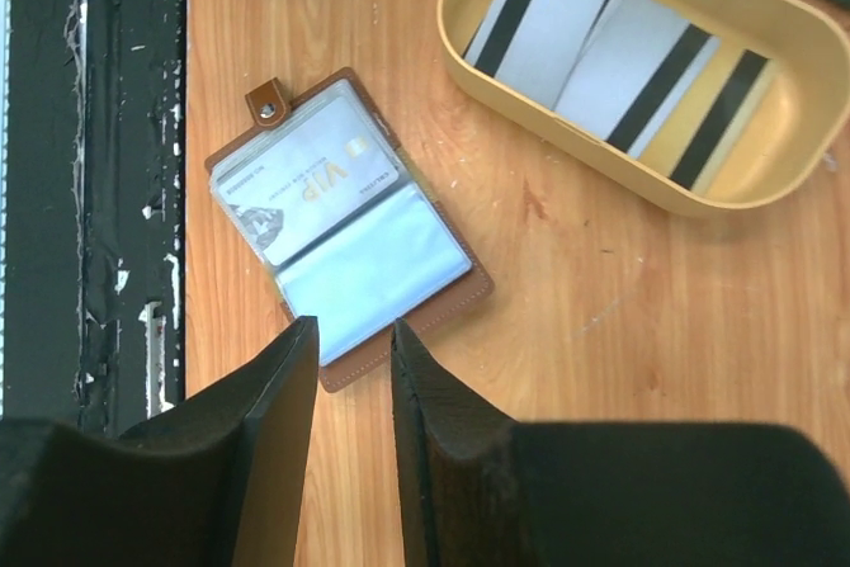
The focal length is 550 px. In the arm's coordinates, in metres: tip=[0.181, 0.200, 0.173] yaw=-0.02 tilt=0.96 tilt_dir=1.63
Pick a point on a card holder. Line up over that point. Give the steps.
Card holder: pixel (322, 193)
Spot straight below the gripper: (393, 319)
Gap right in the picture ≈ -0.036 m
Gap up in the picture ≈ 0.068 m
Picture right, in the arm's axes = (cos(yaw), sin(yaw)) = (cos(-0.02), sin(-0.02)) = (1.000, -0.020)
Picture up, in the arm's axes = (-sin(yaw), cos(yaw)) = (0.020, 1.000)
Move = gap right × picture right + gap up × picture up = -0.036 × (1.000, -0.020) + 0.068 × (0.020, 1.000) = (-0.035, 0.069) m
New position = tip + move = (0.181, 0.200) + (-0.035, 0.069) = (0.146, 0.269) m
Distance to move = √((-0.035)² + 0.069²) = 0.077 m
Already lined up (within 0.02 m)? 0.077 ≥ 0.02, so no
